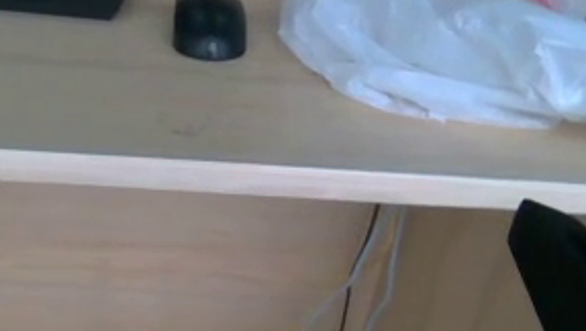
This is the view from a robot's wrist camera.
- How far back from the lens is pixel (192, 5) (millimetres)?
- Seen from the camera, pixel (192, 5) lies at a depth of 480 mm.
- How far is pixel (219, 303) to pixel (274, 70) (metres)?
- The Euclidean distance from pixel (219, 303) to pixel (274, 70) measures 0.645 m.
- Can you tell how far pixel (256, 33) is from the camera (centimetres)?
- The distance from the camera to pixel (256, 33) is 52.2 cm.
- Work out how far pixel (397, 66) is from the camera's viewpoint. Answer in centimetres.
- Pixel (397, 66) lies at roughly 43.5 cm from the camera.
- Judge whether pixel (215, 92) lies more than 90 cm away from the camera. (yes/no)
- no
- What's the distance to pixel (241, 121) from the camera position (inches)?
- Pixel (241, 121) sits 15.5 in from the camera.
